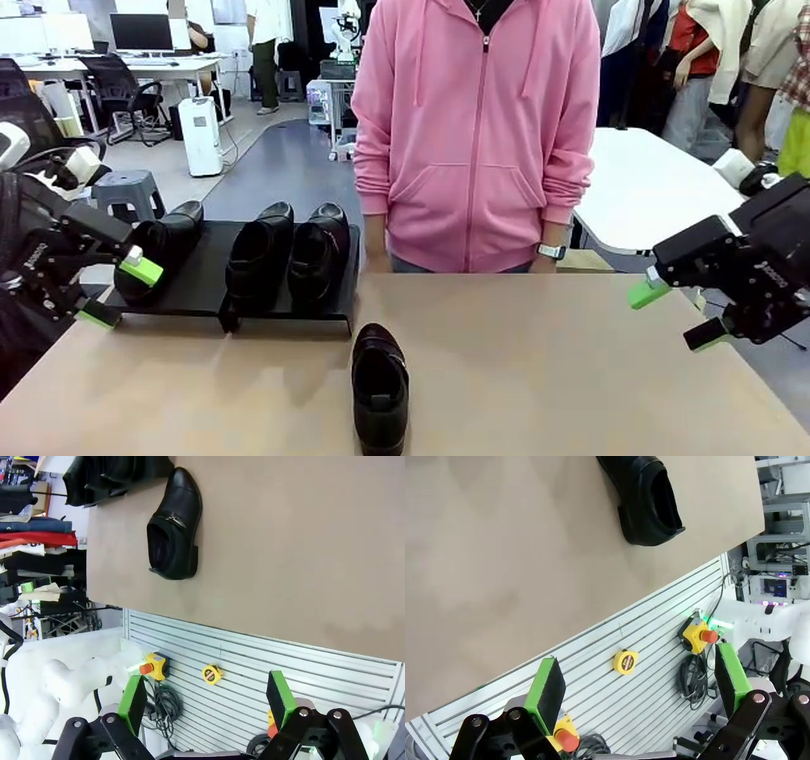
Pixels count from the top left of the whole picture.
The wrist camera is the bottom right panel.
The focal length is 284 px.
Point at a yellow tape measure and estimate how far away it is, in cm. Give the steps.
Location: (626, 661)
Edges: (622, 674), (626, 649)
Span in pixels = sqrt((626 - 622)^2 + (674 - 649)^2) = 25 px
Real span: about 6.2 cm
Distance from the camera = focal length * real span / span in pixels = 284 * 6.2 / 25 = 70.4 cm
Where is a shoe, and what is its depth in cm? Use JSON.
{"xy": [637, 472], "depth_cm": 40.3}
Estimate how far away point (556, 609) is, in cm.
40.8
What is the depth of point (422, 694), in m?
0.27
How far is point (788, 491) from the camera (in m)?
3.38
